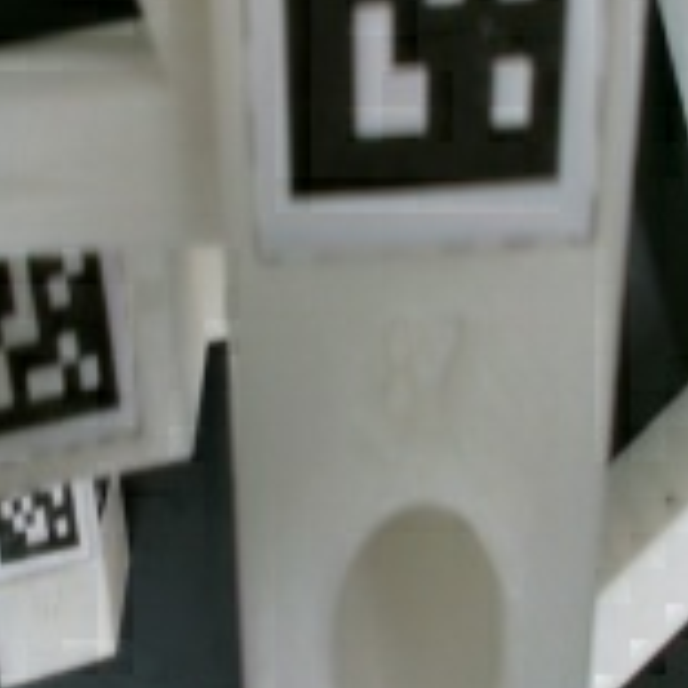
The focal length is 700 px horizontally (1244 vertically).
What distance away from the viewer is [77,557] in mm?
181

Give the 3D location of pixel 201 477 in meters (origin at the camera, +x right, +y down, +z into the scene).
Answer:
(-0.043, 0.023, 0.213)

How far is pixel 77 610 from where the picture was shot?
0.601ft

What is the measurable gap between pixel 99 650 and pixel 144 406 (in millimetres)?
113

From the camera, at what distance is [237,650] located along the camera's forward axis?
0.23 meters

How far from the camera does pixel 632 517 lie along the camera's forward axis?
0.689 ft

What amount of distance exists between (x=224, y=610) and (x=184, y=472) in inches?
1.16

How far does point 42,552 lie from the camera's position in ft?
0.59

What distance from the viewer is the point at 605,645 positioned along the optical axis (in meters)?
0.20

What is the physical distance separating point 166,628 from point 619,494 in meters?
0.14

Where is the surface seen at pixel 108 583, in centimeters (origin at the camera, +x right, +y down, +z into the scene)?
(-6.2, 3.5, 18.4)

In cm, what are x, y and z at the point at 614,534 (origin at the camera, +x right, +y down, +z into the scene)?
(8.2, 3.2, 21.0)

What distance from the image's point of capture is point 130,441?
0.09m

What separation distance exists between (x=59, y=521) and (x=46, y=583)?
11 mm

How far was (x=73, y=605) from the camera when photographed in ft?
0.60

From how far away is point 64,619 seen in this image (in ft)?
0.60
